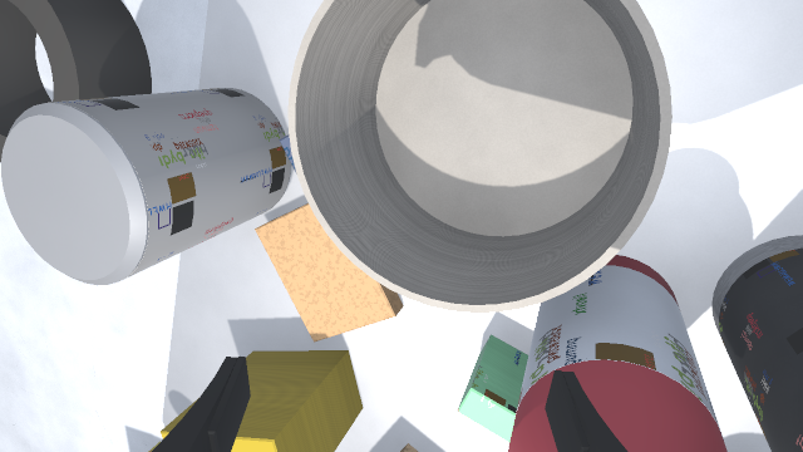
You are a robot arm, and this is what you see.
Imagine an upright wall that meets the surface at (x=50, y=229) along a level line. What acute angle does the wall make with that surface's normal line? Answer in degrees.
0
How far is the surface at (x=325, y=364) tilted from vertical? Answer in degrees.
0
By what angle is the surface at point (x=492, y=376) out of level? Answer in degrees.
90
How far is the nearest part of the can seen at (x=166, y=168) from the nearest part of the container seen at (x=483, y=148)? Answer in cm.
4.7
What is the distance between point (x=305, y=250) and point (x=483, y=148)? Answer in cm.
11.3
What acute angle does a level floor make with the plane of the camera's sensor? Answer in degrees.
27
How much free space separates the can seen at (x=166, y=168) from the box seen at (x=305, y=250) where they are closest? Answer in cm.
0.6
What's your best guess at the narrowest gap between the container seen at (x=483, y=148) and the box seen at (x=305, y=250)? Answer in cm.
2.7
